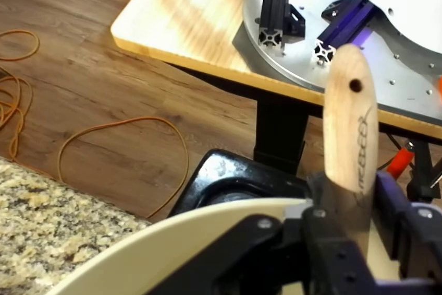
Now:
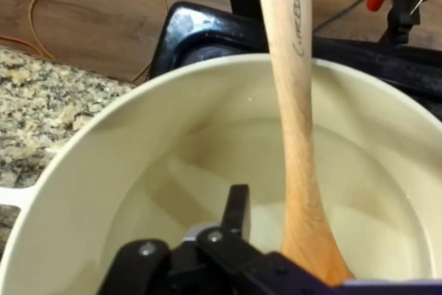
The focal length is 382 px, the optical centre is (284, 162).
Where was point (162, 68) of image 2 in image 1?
[187, 207]
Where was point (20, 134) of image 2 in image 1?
[14, 260]
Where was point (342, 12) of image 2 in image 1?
hidden
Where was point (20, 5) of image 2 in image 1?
[55, 142]
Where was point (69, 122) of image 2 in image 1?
[71, 253]
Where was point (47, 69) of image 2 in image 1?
[67, 196]
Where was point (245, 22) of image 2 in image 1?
[277, 174]
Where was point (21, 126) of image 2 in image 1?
[19, 251]
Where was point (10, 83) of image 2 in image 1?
[25, 205]
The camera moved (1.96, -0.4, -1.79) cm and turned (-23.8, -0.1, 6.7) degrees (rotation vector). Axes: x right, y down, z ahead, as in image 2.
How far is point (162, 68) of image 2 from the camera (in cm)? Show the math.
In image 1: (187, 207)
Lens distortion: small
Corrected for the turn = (187, 207) rotated by (23.8, 0.1, -6.7) degrees = (181, 57)
Shift in x = 181 − 162 = 19 px
Pixels from centre = 181 − 284 = -103 px
Depth = (focal length × move right − pixels from centre × move ahead) / shift = (382 × 1.96 − (-103) × (-1.79)) / 19 = (748.72 − 184.37) / 19 = 564.35 / 19 = 29.7 cm
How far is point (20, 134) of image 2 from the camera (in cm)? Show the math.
In image 1: (14, 260)
Lens distortion: small
Corrected for the turn = (14, 260) rotated by (23.8, 0.1, -6.7) degrees = (28, 129)
Shift in x = 28 − 20 = 8 px, too small to triangulate
Depth by eye ≈ 34.9 cm
